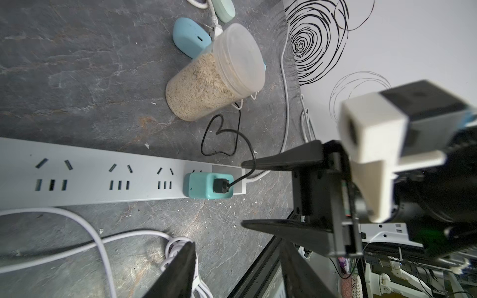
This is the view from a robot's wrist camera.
> On which side of the grey power strip at (103, 180), right or left as the camera sees it, should a brace go so it doesn't tip when the gripper pulls it sideways?
right
> To grab the grey power strip at (103, 180), should the gripper move toward the right or left side of the image?
left
